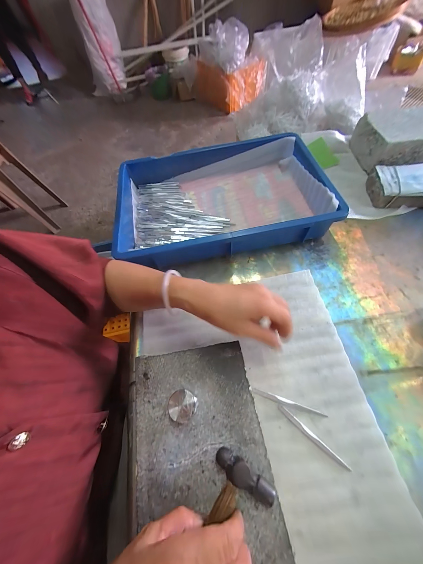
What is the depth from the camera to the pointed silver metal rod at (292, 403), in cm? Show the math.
Edges: (250, 389), (327, 417)
Real size across the view ≈ 11.8 cm
Apparent size = √((327 − 250)² + (417 − 389)²) = 82 px
Focal length ≈ 210 px
Depth = focal length × real size / apparent size = 210 × 11.8 / 82 = 30.2 cm
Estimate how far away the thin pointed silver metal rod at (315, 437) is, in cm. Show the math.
Edges: (278, 405), (349, 471)
Real size across the view ≈ 12.9 cm
Apparent size = √((349 − 278)² + (471 − 405)²) = 97 px
Depth = focal length × real size / apparent size = 210 × 12.9 / 97 = 27.9 cm
